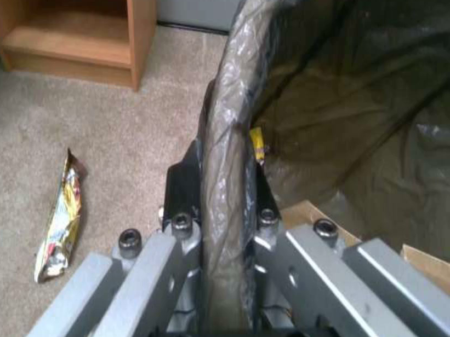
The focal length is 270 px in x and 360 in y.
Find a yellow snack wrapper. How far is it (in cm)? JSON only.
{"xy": [61, 218], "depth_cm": 54.6}
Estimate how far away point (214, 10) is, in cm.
95.8
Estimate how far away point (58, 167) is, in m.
0.625
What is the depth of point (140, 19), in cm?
74.1
